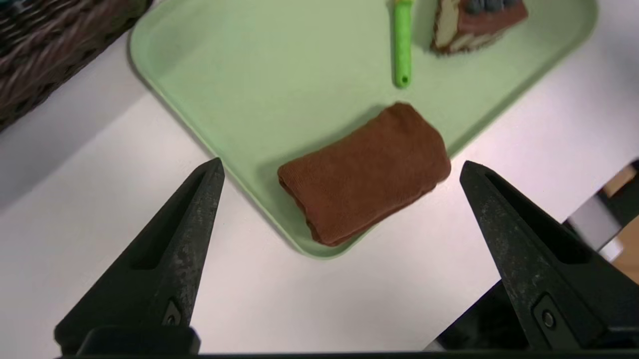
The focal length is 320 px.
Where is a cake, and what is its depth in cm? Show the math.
Location: (473, 21)
Edge pixels: (435, 27), (511, 27)
Size in the image = 511 - 435 = 76 px
Actual size: about 6.2 cm
Depth = focal length * actual size / size in the image = 320 * 6.2 / 76 = 26.1 cm
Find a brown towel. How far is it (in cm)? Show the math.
Location: (358, 180)
Edge pixels: (302, 210), (438, 133)
Size in the image = sqrt((438 - 302)^2 + (210 - 133)^2) = 156 px
Actual size: about 12.8 cm
Depth = focal length * actual size / size in the image = 320 * 12.8 / 156 = 26.3 cm
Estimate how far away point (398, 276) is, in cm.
32.0
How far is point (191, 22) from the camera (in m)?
0.278
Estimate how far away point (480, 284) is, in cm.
33.2
